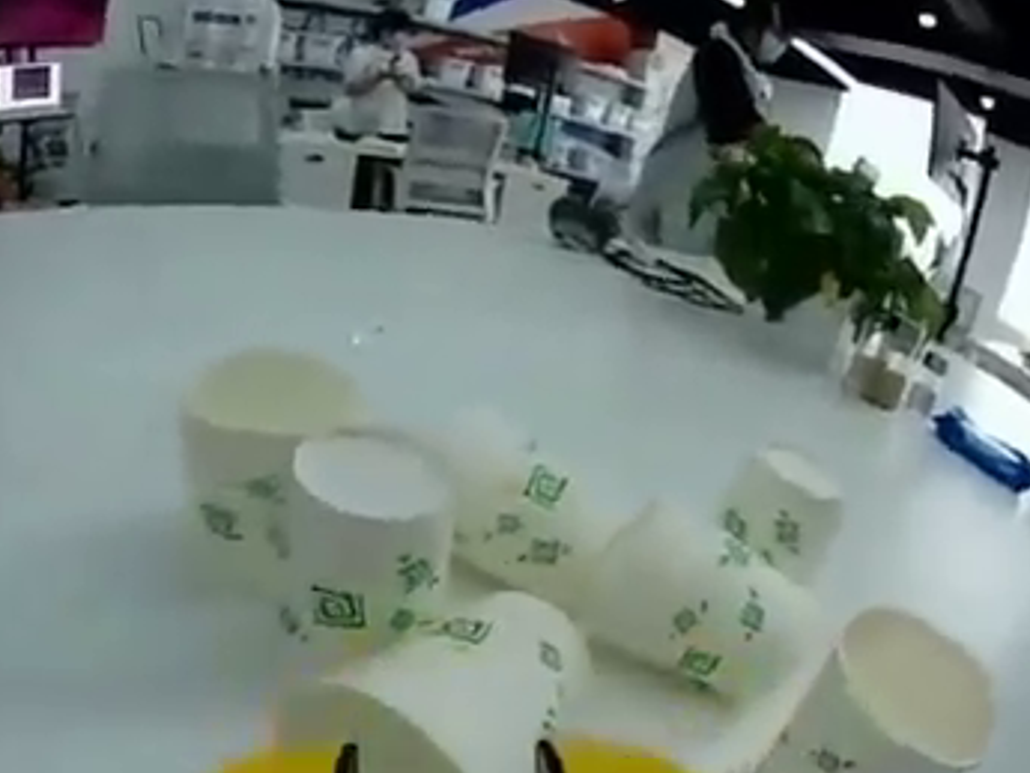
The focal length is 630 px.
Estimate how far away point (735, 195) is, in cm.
74.4
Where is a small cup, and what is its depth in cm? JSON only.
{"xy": [371, 508], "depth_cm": 18.1}
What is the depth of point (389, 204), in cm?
296.7
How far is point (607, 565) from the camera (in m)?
0.241
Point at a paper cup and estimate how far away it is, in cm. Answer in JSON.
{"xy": [264, 401], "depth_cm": 23.0}
